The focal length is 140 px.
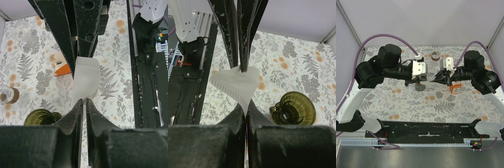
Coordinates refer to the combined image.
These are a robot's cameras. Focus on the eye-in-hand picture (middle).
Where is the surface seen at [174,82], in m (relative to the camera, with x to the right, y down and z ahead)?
(-0.304, -0.003, 0.526)

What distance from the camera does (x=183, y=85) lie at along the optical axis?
532mm

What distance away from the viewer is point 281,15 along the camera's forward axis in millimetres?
759

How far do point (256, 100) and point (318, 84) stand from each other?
1.145 feet

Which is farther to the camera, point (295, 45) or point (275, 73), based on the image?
point (295, 45)

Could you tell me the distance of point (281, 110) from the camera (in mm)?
359

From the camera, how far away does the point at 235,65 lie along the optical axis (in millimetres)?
123

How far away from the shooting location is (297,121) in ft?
1.31

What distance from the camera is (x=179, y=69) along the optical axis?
0.56m

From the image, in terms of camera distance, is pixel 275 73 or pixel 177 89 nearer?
pixel 177 89

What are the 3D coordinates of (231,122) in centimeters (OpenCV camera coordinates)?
(-1.2, 2.3, 8.1)

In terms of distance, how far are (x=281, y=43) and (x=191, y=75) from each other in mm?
509

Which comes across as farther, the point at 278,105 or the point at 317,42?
the point at 317,42

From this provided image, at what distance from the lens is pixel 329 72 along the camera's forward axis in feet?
2.48

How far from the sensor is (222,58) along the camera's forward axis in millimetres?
638

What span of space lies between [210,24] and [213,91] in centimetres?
38.9

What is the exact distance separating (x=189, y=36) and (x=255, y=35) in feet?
1.33
